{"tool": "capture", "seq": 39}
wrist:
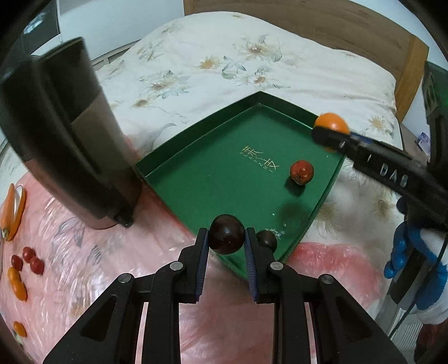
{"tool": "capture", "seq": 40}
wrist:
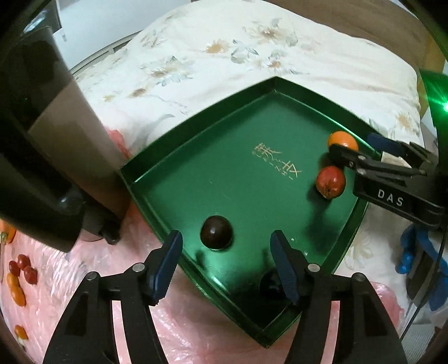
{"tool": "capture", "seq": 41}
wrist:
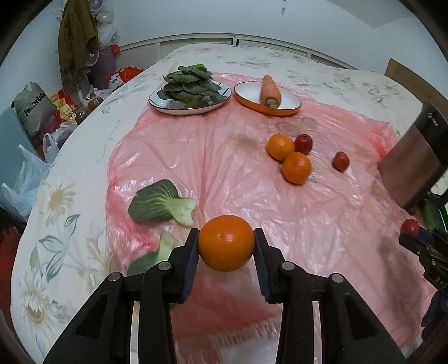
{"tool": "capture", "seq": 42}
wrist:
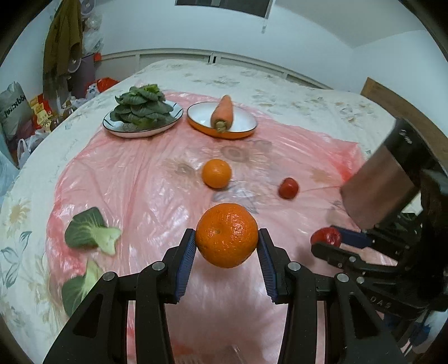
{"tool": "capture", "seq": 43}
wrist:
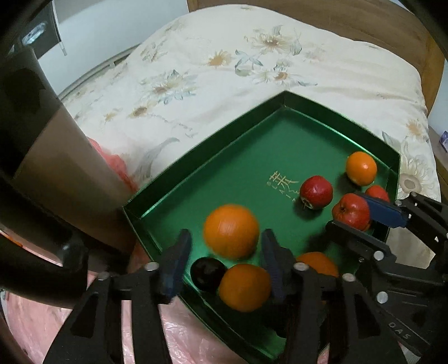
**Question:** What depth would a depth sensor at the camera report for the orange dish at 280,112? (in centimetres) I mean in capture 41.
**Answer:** About 33.2 cm

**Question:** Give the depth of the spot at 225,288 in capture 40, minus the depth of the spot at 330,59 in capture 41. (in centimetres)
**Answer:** -112.0 cm

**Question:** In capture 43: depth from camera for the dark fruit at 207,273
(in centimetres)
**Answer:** About 12.0 cm

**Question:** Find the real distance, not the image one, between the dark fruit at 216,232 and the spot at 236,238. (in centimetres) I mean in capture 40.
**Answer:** About 2.8 cm

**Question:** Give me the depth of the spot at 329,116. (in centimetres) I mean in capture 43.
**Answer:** About 21.5 cm

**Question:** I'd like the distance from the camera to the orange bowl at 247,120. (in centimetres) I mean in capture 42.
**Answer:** About 40.9 cm

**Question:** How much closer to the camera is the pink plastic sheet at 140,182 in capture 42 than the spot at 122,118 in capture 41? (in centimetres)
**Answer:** 9.0 cm

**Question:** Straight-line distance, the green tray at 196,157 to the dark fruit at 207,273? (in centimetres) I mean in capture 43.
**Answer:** About 12.9 cm

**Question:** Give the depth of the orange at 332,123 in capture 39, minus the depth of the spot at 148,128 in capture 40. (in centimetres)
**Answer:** -10.1 cm

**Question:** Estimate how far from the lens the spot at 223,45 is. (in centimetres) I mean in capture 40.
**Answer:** About 38.5 cm

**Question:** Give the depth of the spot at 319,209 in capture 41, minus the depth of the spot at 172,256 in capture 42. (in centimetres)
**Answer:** 12.2 cm

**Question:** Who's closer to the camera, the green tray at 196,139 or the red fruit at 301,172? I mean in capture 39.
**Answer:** The red fruit

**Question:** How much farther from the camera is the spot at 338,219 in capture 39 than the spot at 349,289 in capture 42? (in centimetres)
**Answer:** 14.0 cm

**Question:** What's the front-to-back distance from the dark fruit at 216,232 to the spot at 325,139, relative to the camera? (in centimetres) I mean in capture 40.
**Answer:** About 7.6 cm

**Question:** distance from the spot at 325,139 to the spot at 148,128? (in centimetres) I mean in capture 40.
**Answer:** About 26.5 cm

